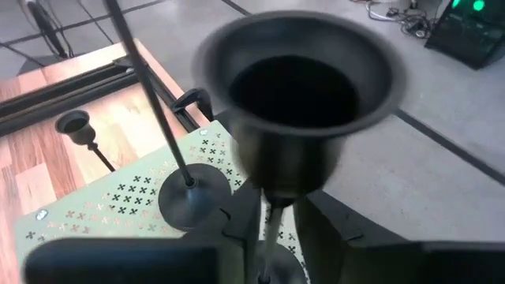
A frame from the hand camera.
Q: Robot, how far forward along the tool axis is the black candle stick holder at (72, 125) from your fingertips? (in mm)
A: 157 millimetres
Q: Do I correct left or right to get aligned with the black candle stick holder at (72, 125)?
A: Left
